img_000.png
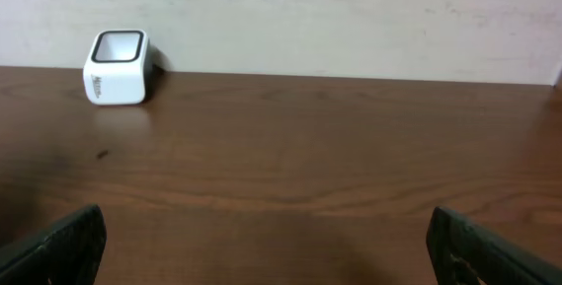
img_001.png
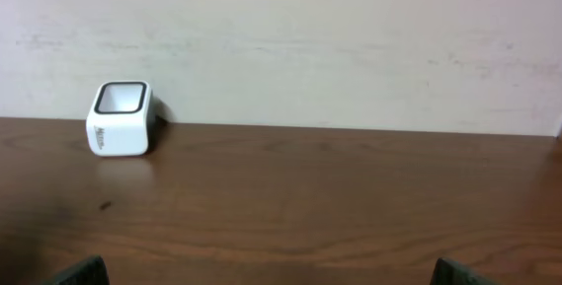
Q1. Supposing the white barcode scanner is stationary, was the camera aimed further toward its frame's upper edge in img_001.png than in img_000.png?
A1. Yes

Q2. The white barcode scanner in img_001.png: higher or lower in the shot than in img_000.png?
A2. Lower

